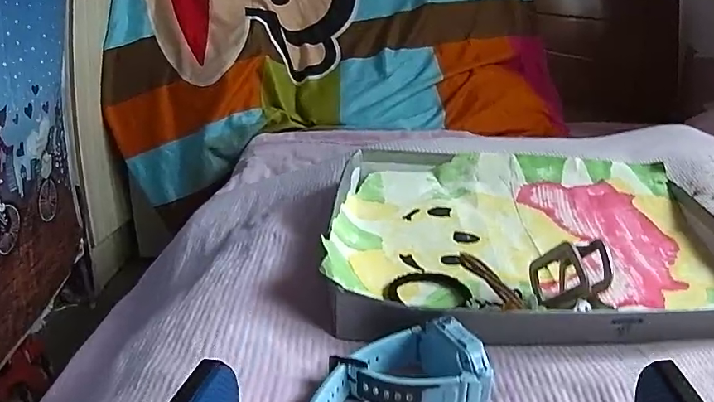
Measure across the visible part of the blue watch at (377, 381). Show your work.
True size ≈ 8.5 cm
Opposite edges: (314, 395), (487, 358)
Apparent size = √((487 − 314)² + (395 − 358)²) = 177 px
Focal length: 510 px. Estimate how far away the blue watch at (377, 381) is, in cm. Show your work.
Distance = focal length × true size ÷ apparent size = 510 × 8.5 ÷ 177 = 24.5 cm
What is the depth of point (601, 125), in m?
1.635
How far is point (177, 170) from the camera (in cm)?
119.8
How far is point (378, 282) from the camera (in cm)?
34.2
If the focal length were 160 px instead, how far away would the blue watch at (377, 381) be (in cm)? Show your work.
Distance = focal length × true size ÷ apparent size = 160 × 8.5 ÷ 177 = 7.7 cm
